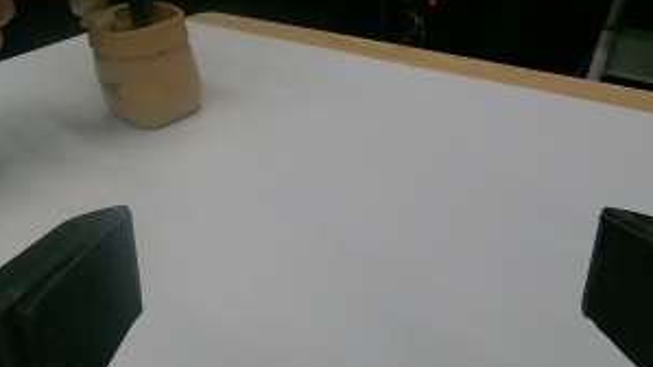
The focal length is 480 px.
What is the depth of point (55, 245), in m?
0.075
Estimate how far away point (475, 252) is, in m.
0.240
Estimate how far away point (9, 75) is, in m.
0.477
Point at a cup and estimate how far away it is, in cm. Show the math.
Pixel: (143, 57)
Edge pixels: (97, 77), (190, 53)
Size in pixels = √((190 − 97)² + (77 − 53)²) = 96 px
Actual size ≈ 7.3 cm
Depth = focal length × actual size / size in pixels = 480 × 7.3 / 96 = 36.5 cm
